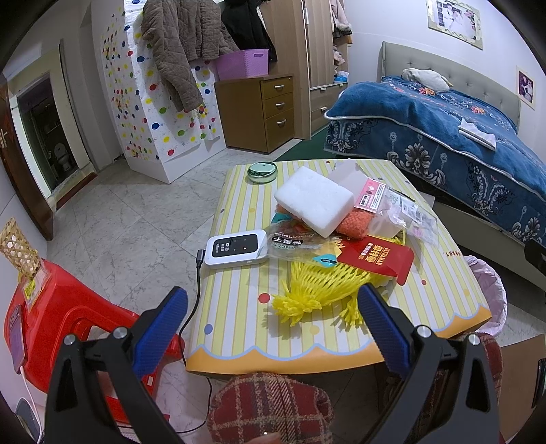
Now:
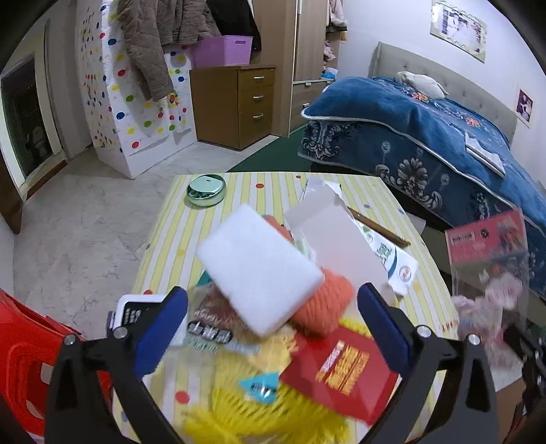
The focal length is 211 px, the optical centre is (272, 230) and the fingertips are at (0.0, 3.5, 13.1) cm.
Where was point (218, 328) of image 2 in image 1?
[292, 239]
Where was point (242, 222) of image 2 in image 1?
[303, 175]
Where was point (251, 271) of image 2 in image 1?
[313, 197]
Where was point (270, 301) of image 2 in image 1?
[326, 211]
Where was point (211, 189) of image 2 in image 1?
[267, 169]
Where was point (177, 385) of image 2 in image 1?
[260, 290]
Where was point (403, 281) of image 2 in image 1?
[408, 214]
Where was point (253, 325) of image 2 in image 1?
[317, 225]
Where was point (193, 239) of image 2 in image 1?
[259, 202]
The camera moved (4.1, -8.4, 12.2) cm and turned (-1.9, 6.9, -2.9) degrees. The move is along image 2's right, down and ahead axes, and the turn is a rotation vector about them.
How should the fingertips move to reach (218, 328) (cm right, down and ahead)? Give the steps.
Match in image 1: (292, 239)
Lens distortion: too large to triangulate
Depth by eye ≈ 16.9 cm
Right of the camera ≈ -4.8 cm
Down from the camera ≈ 8.7 cm
Offset = (right, down, depth) - fingertips = (-4.8, 8.7, 16.9) - (0.0, 3.5, 13.1) = (-4.8, 5.2, 3.8) cm
Between the fingers? no
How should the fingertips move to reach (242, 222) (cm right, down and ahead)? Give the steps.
Match in image 1: (303, 175)
Lens distortion: small
With the camera's turn undone = (303, 175) rotated by (1.9, -6.9, 2.9) degrees = (280, 169)
Shift in y = 169 - 222 = -53 px
Pixels from centre = 169 - 230 = -61 px
Depth = (focal length × move down - pixels from centre × move ahead) / shift = (211 × (-8.4) - (-61) × 12.2) / (-53) = (-1772.4 - (-744.2)) / (-53) = -1028.2 / (-53) = 19.4 cm
Right of the camera = (x - centre x) × depth / focal length = (242 - 272) × 19.4 / 211 = -2.8 cm
Down from the camera = (y - centre y) × depth / focal length = (222 - 230) × 19.4 / 211 = -0.7 cm
Offset = (right, down, depth) - fingertips = (-2.8, -0.7, 19.4) - (0.0, 3.5, 13.1) = (-2.8, -4.2, 6.3) cm
Between the fingers? no
